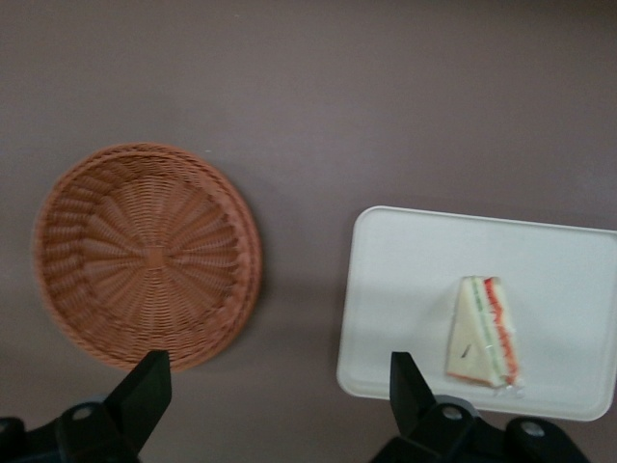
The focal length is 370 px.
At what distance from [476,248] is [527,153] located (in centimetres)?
14.2

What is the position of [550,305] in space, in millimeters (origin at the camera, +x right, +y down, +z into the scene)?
(328, 94, 508)

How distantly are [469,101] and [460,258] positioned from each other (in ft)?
0.688

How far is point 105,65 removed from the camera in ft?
1.653

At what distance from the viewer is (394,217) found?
50.6cm

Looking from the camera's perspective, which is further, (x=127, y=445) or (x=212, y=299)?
(x=212, y=299)

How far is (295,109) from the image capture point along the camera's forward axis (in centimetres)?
50.1

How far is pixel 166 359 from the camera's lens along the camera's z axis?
145 mm

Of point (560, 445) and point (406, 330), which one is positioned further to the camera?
point (406, 330)

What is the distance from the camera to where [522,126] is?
493 millimetres

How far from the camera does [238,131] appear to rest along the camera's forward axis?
0.505m

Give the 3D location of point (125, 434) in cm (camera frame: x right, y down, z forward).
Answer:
(-5.6, 6.0, 11.3)

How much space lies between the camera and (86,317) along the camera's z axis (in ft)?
1.640

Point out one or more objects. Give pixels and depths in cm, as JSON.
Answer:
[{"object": "basket", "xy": [147, 253], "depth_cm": 51.0}, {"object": "tray", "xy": [415, 290], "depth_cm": 51.3}, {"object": "sandwich", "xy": [482, 330], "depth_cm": 45.8}]

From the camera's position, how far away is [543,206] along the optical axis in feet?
1.641

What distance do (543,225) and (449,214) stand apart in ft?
0.415

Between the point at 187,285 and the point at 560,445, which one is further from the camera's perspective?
the point at 187,285

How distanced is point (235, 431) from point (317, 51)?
0.541m
